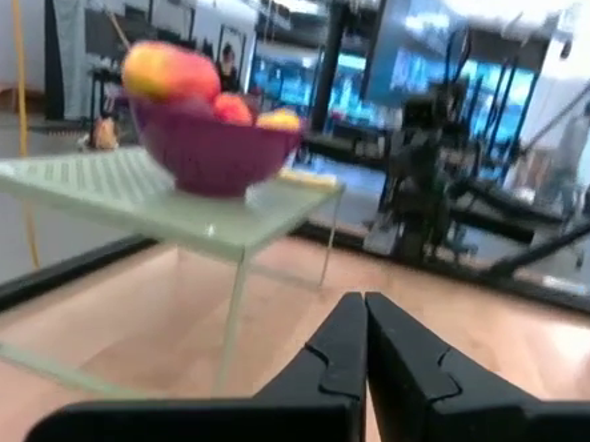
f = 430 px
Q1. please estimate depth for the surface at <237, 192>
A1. Around 15.1 in.

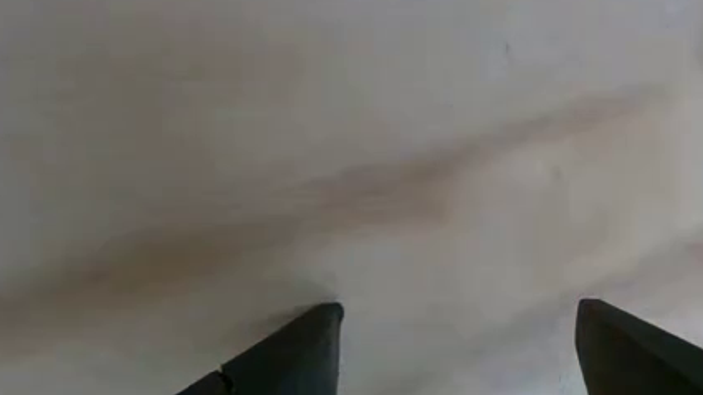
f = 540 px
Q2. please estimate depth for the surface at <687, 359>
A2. Around 2.8 in.

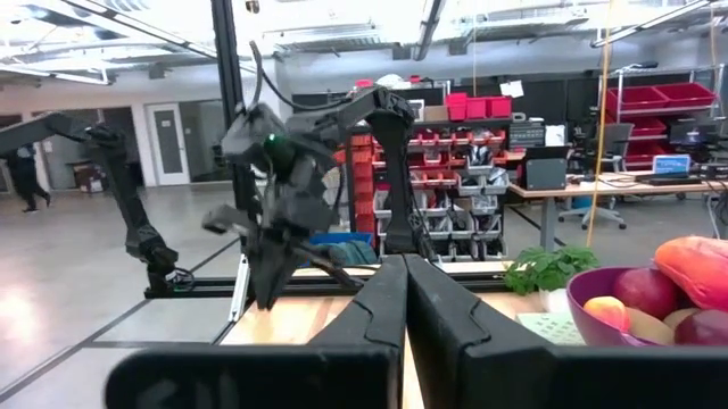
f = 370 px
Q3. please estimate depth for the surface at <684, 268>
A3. Around 12.0 in.

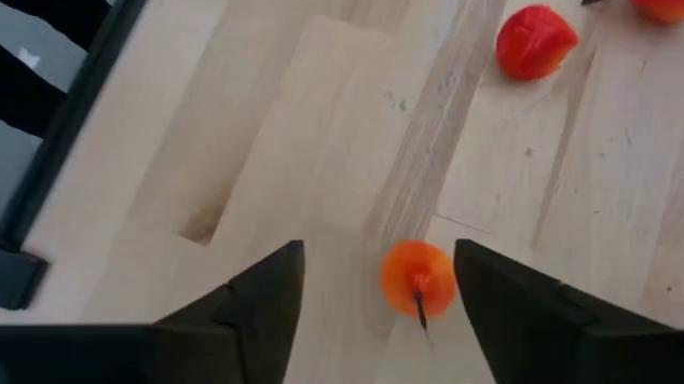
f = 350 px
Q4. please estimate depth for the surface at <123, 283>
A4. Around 6.6 in.

